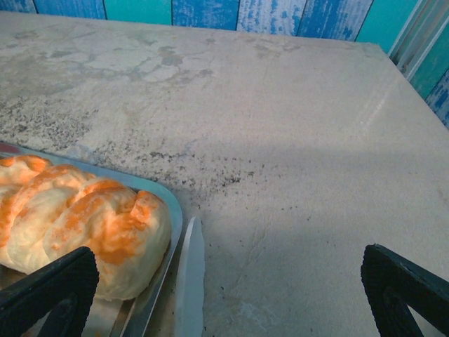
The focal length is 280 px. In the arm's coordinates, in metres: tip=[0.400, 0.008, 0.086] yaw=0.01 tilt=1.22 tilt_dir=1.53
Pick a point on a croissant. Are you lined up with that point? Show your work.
Croissant: at (58, 208)
Spot straight below the gripper: (212, 318)
Error right in the image ≈ -0.081 m
Error up in the image ≈ 0.035 m
Image right, in the arm's axes = (cos(yaw), sin(yaw)) = (cos(0.01), sin(0.01)) = (1.000, 0.010)
Image up, in the arm's axes = (-sin(yaw), cos(yaw)) = (-0.010, 1.000)
Move = error right × image right + error up × image up = -0.081 × (1.000, 0.010) + 0.035 × (-0.010, 1.000) = (-0.081, 0.034) m
Target = tip + move = (0.400, 0.008) + (-0.081, 0.034) = (0.319, 0.042) m
Length of the move = √((-0.081)² + 0.034²) = 0.088 m
Lined up (within 0.02 m)? 0.088 ≥ 0.02, so no
